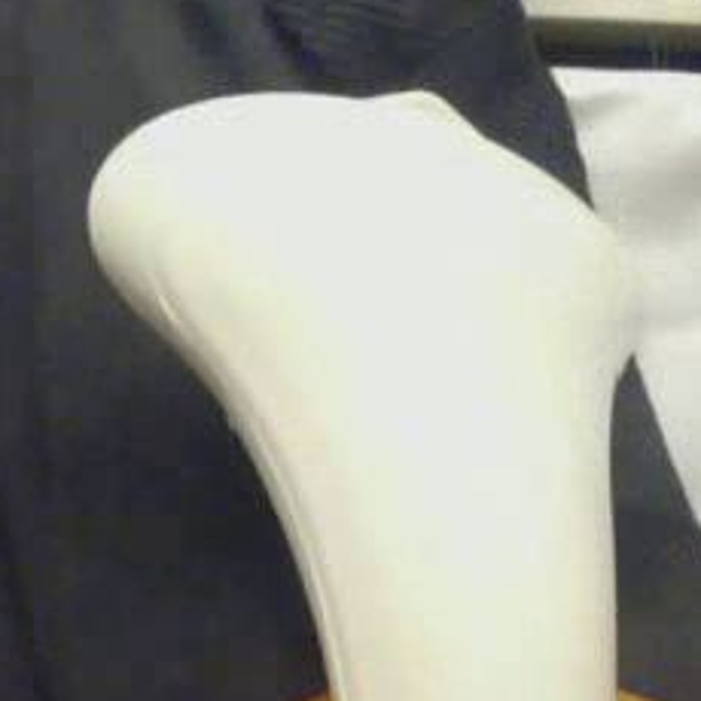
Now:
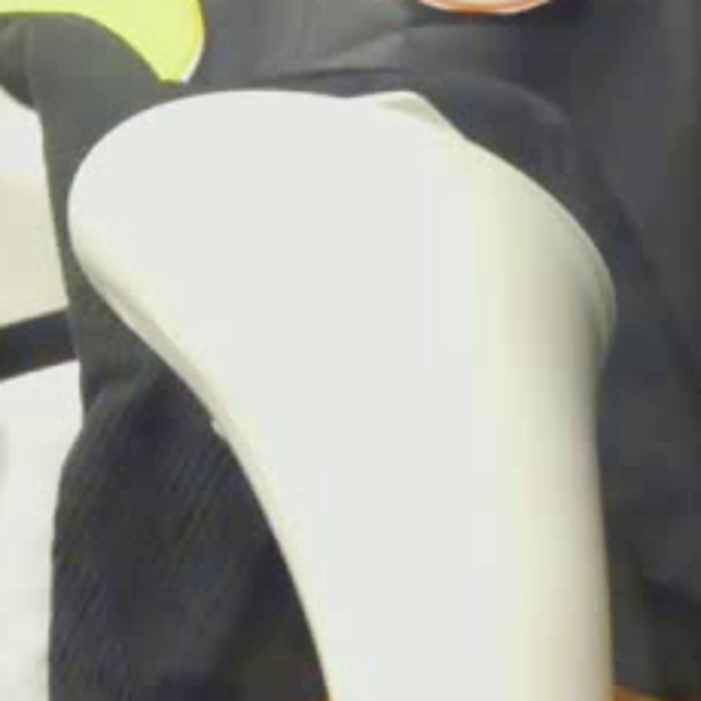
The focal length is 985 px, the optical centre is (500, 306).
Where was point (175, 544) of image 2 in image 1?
out of view
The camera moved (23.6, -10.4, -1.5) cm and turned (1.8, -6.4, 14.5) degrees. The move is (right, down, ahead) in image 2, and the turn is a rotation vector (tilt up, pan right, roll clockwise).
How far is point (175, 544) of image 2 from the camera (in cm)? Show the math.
Same point in image 1: out of view, so can't triangulate
Estimated depth: about 21.2 cm
